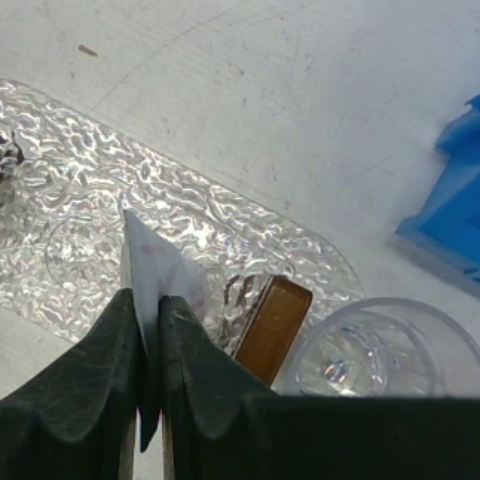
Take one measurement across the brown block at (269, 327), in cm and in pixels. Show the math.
Real span ≈ 1.9 cm
Opposite edges: (250, 318), (293, 339)
Span in pixels = √((293 − 250)² + (339 − 318)²) = 48 px
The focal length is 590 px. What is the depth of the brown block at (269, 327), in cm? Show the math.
Depth = focal length × real span / span in pixels = 590 × 1.9 / 48 = 23.4 cm
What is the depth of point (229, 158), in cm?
33.3
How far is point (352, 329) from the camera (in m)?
0.320
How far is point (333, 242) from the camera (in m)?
0.326
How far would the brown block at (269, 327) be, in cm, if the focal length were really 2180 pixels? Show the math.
Depth = focal length × real span / span in pixels = 2180 × 1.9 / 48 = 86.3 cm
